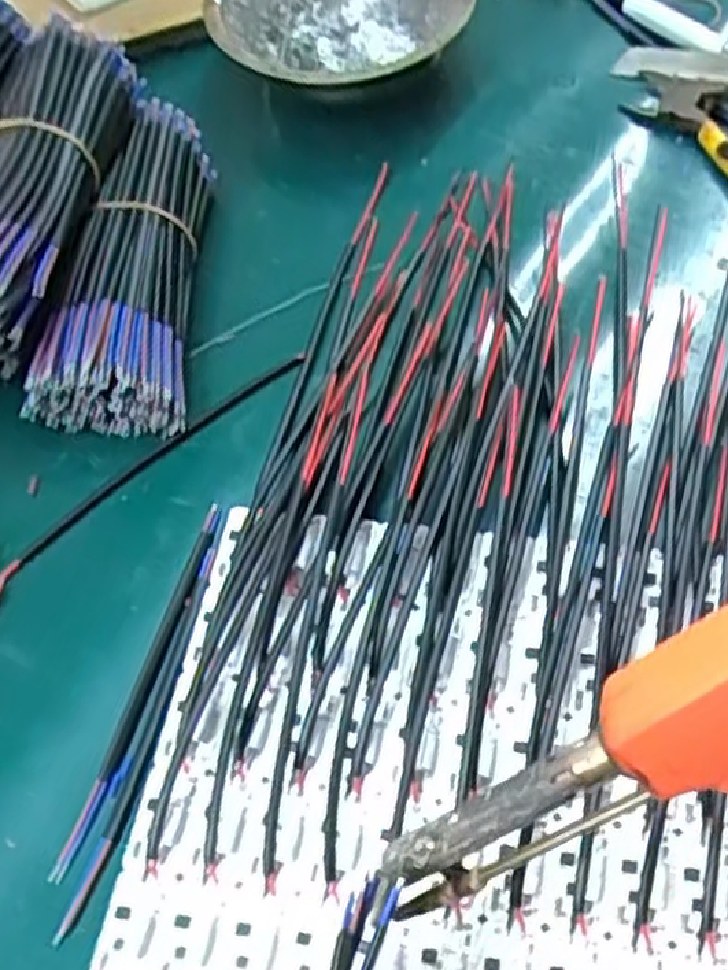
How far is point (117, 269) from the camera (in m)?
0.40
